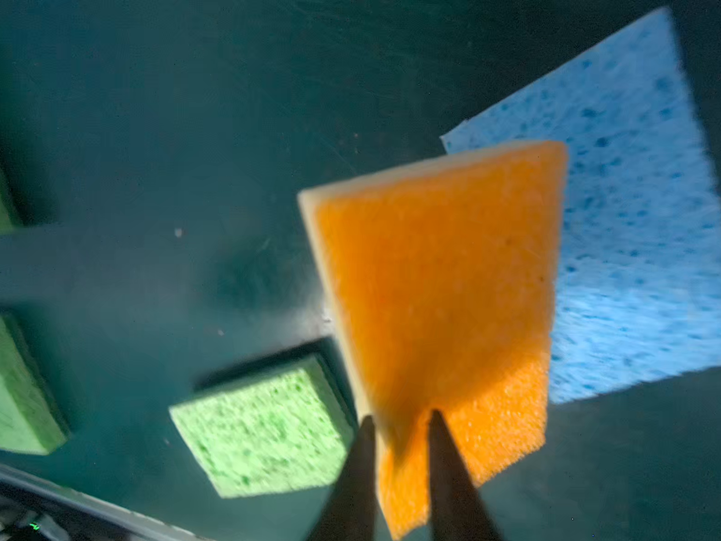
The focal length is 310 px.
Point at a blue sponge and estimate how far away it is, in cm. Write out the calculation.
Location: (645, 239)
Edge pixels: (554, 70), (644, 382)
Apparent size = √((644 − 554)² + (382 − 70)²) = 325 px
Physical size ≈ 11.9 cm
Distance from the camera = focal length × physical size / apparent size = 310 × 11.9 / 325 = 11.4 cm
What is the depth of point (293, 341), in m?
0.185
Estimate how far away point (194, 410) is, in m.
0.193
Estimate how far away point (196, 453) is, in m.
0.205
